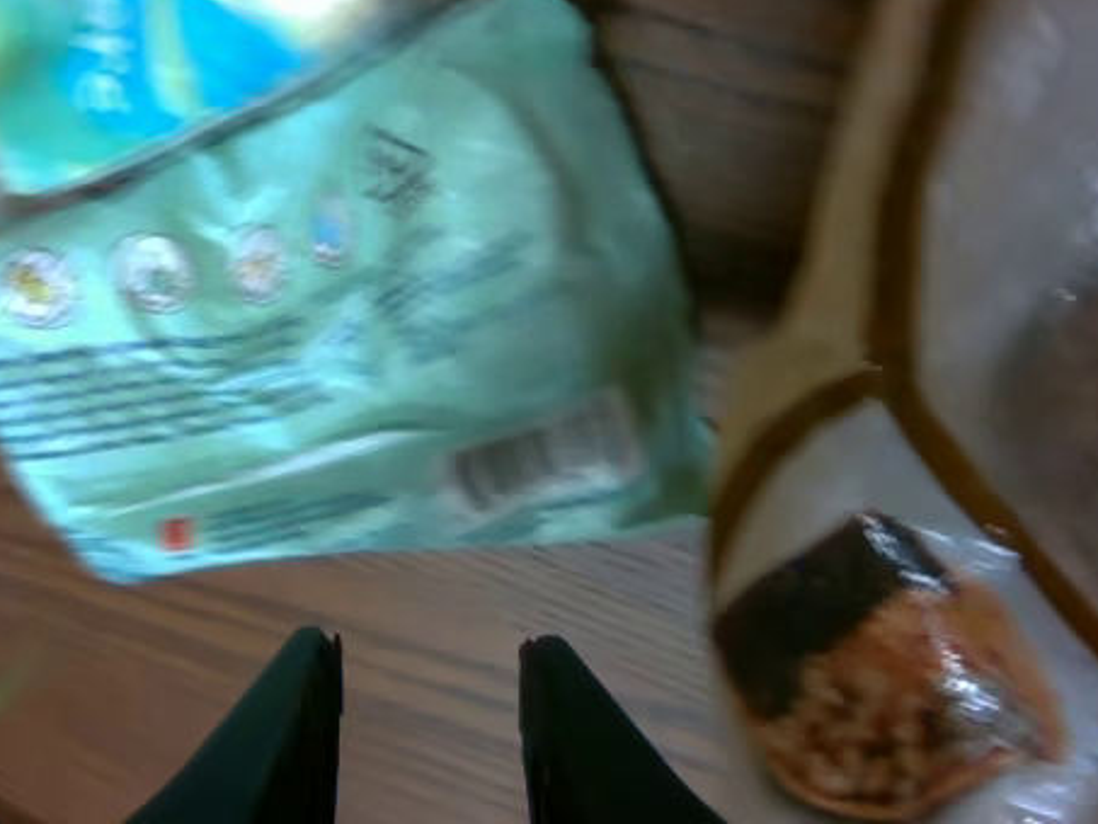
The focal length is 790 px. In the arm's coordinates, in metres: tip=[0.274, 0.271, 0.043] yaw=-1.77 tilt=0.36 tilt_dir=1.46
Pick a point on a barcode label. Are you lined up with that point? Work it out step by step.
Barcode label: at (565, 459)
Where the gripper would land: (515, 538)
Gap right in the image ≈ 0.006 m
Gap up in the image ≈ 0.015 m
Image right, in the arm's axes = (cos(yaw), sin(yaw)) = (cos(-1.77), sin(-1.77)) = (-0.198, -0.980)
Image up, in the arm's axes = (-sin(yaw), cos(yaw)) = (0.980, -0.198)
Move = gap right * image right + gap up * image up = 0.006 * (-0.198, -0.980) + 0.015 * (0.980, -0.198) = (0.014, -0.009) m
New position = tip + move = (0.274, 0.271) + (0.014, -0.009) = (0.288, 0.262) m
Length of the move = sqrt(0.014^2 + (-0.009)^2) = 0.017 m
Lined up (within 0.02 m)? 0.017 < 0.02, so yes
